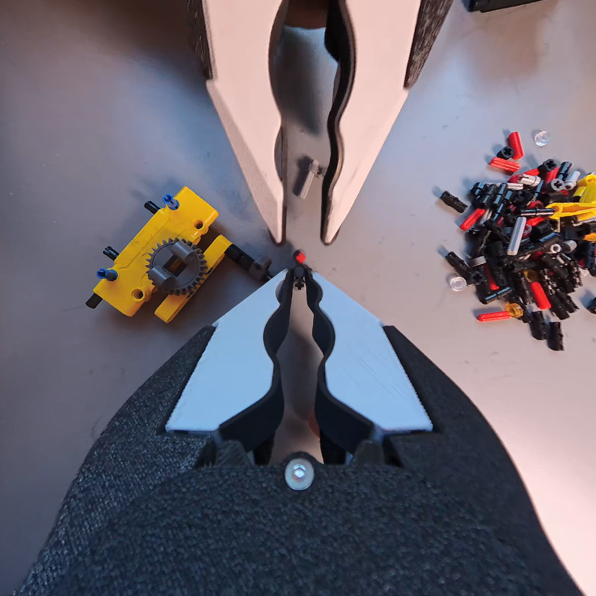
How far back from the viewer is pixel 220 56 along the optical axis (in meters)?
0.086

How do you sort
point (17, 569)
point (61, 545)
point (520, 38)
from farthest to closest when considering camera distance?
point (520, 38)
point (17, 569)
point (61, 545)

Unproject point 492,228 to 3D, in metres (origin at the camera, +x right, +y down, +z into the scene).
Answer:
(0.108, -0.038, 0.147)

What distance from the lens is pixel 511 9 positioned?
17.4cm

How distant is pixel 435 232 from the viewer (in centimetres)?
15.7

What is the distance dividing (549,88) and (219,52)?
0.680 feet

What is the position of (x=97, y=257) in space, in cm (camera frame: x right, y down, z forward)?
(-11.5, -2.3, 15.7)

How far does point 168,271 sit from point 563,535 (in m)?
0.244

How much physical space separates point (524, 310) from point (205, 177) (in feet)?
0.649

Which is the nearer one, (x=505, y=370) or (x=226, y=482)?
(x=226, y=482)

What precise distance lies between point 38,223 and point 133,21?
0.466 feet

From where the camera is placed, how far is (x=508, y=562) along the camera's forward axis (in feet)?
0.132

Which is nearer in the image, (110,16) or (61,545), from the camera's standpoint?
(61,545)

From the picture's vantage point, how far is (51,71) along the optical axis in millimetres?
172

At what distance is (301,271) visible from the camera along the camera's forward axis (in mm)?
143

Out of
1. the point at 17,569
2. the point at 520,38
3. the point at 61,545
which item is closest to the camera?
the point at 61,545

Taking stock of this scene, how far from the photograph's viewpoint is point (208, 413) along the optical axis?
0.067 metres

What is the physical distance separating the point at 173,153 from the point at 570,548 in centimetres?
30.7

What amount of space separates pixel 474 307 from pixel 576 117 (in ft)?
0.452

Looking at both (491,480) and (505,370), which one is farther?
(505,370)

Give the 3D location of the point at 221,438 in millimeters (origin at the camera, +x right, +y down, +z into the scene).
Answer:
(-18, 33, 62)

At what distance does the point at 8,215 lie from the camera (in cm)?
16.1

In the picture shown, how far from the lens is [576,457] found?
140 mm
